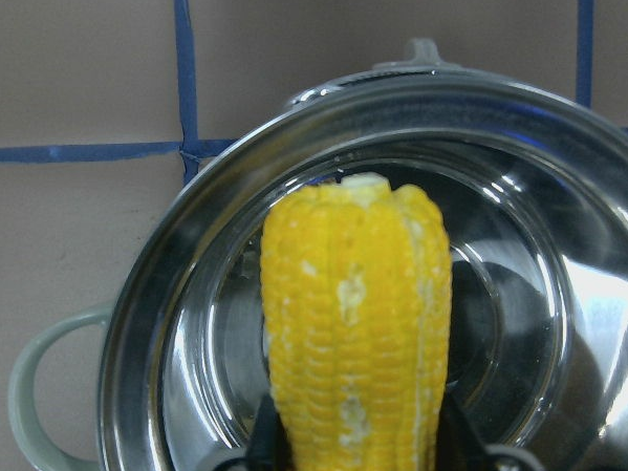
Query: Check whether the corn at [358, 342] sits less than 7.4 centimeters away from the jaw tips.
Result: Yes.
